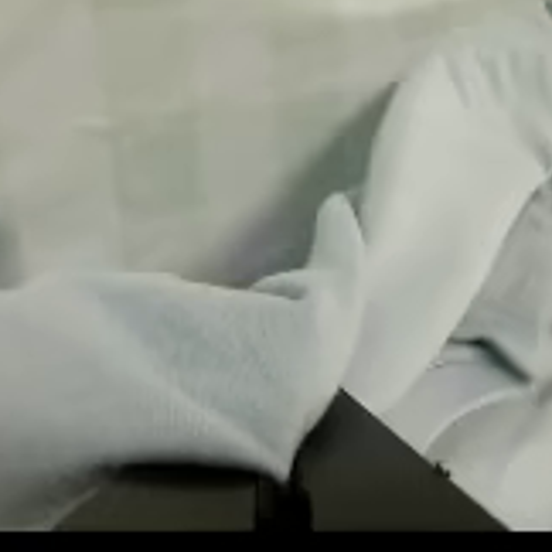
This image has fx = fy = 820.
What's the camera depth reading for the point at (444, 46) (meters)? Just the number. -> 0.395
What is the Euclidean distance between the point at (158, 165) and the point at (141, 250) (meters)? Just the number. -> 0.033
Next: the point at (454, 8) or the point at (141, 250), which is closer to the camera? -> point at (141, 250)
Estimate how far the point at (444, 46) lies from the point at (373, 134) in the physical scene. Answer in meters. Just the number. -> 0.063
What's the depth to the point at (311, 209) (meters)? Just the number. -> 0.359
Looking at this photo, what's the depth of the point at (32, 151) (meters)? Just the number. -> 0.277
